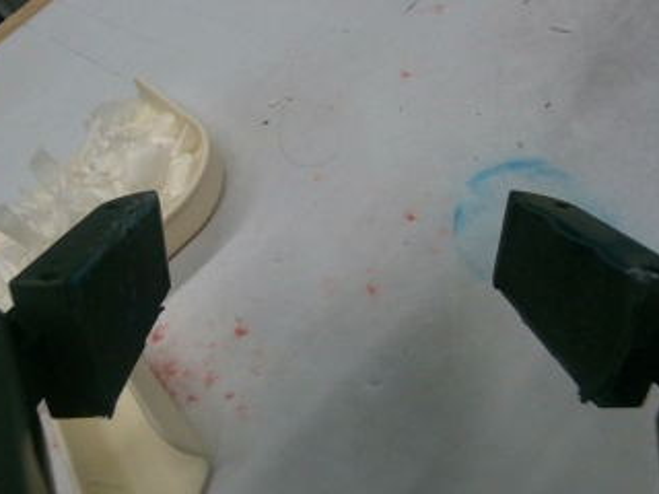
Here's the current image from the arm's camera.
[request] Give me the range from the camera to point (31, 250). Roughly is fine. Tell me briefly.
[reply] Around 16 centimetres.
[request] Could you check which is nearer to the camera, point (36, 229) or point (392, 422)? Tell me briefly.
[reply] Point (392, 422) is the nearer one.
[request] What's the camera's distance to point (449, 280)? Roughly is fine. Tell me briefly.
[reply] Looks like 14 centimetres.
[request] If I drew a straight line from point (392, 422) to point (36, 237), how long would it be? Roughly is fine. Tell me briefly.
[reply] Best guess: 14 centimetres.
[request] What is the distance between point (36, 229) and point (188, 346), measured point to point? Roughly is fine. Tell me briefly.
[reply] I'd say 7 centimetres.
